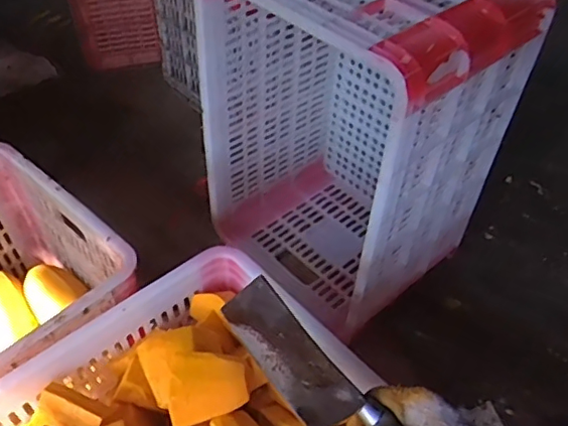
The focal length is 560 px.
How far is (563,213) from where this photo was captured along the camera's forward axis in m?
1.122

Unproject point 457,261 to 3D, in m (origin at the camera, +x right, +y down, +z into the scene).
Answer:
(0.309, 0.087, 1.017)

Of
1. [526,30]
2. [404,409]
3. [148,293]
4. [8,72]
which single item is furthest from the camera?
[8,72]

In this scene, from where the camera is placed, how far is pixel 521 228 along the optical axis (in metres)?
1.080

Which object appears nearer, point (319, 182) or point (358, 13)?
point (358, 13)

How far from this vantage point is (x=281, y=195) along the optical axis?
1103mm

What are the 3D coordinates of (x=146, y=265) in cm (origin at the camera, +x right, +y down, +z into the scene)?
(-26.4, 10.1, 106.3)

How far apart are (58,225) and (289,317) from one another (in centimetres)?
46.0

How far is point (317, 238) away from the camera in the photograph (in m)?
1.049

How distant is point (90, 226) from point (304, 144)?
0.501 meters

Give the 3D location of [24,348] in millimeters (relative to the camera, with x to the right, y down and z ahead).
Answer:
(-279, 147, 586)

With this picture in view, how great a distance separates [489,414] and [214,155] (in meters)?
0.591

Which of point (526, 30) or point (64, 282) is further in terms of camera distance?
point (64, 282)

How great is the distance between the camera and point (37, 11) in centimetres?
162.0

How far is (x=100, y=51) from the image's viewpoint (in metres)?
1.406

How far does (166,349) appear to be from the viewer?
0.614m

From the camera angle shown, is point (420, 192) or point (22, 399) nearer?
point (22, 399)

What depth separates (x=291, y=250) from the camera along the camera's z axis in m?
1.036

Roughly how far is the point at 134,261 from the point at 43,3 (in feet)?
4.103

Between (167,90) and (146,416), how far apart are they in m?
0.955

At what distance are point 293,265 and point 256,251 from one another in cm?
7.3

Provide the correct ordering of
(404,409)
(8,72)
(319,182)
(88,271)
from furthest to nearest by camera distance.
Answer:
(8,72) > (319,182) > (88,271) > (404,409)

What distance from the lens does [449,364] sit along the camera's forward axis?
892 millimetres
